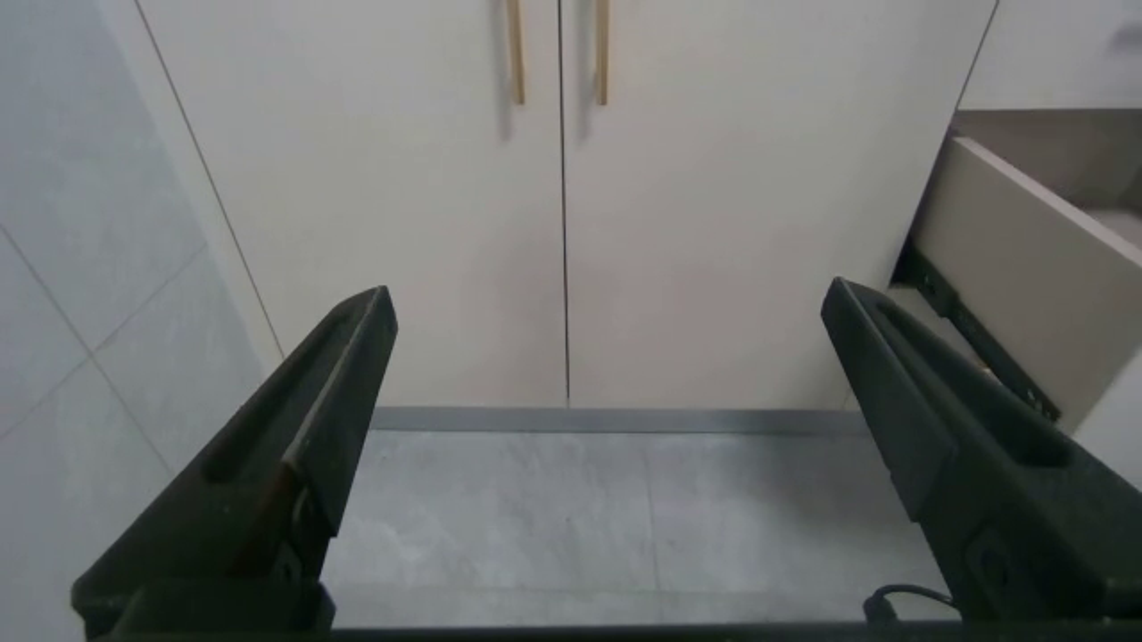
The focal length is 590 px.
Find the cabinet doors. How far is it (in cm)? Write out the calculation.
Location: (571, 179)
Endpoints: (566, 204), (916, 204)
Size in pixels = 916 − 566 = 350 px
True size ≈ 40.0 cm
Depth = focal length × true size ÷ size in pixels = 590 × 40.0 ÷ 350 = 67.4 cm
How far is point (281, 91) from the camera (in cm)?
59.7
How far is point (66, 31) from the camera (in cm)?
51.7
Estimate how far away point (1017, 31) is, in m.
0.547
